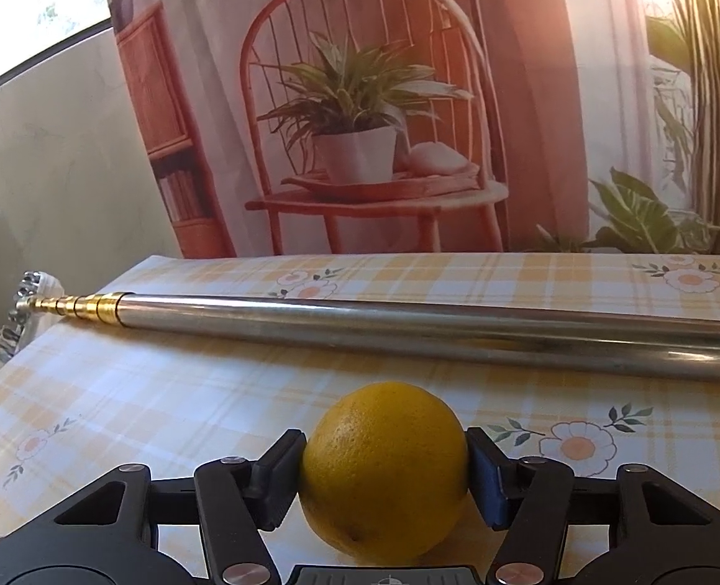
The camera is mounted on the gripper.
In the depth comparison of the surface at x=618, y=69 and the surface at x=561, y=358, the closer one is the surface at x=561, y=358.
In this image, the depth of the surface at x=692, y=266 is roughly 0.266 m.
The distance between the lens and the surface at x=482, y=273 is 0.323 m.
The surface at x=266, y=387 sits 0.251 m from the camera.
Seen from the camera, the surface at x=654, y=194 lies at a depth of 0.501 m.
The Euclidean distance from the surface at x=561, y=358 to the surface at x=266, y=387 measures 0.155 m.
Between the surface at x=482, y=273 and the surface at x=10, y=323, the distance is 0.635 m.
